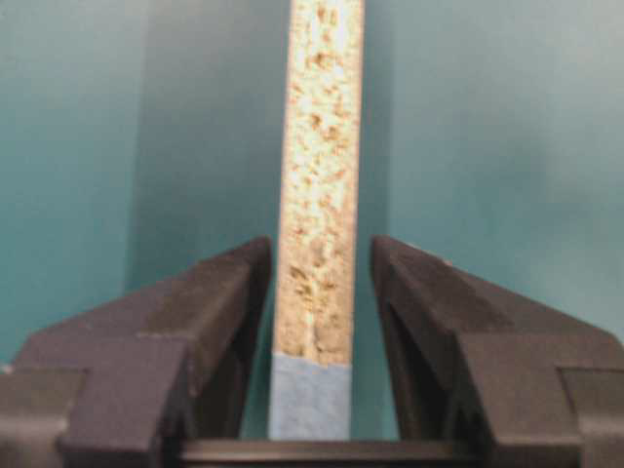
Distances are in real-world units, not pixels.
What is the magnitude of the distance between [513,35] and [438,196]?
5.3 cm

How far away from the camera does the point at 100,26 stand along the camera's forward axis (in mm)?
173

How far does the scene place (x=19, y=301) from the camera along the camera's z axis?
0.163 metres

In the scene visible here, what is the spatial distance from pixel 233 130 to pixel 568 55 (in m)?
0.099

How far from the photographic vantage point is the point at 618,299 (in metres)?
0.173

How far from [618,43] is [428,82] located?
0.185ft

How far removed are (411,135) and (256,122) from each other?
4.4 cm

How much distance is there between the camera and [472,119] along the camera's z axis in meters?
0.177

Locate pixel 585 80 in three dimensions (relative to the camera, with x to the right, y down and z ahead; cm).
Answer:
(8.2, -4.3, 17.8)

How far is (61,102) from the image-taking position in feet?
0.564

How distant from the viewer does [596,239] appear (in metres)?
0.176

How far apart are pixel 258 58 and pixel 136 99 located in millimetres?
36

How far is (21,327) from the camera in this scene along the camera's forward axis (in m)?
0.163

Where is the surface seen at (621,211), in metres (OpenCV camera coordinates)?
(0.092, -0.005, 0.176)

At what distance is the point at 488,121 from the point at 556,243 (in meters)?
0.040

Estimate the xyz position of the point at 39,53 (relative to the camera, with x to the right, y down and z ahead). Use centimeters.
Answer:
(-7.2, -4.9, 17.1)

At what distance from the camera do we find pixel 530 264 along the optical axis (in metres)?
0.175

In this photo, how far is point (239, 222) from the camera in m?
0.170
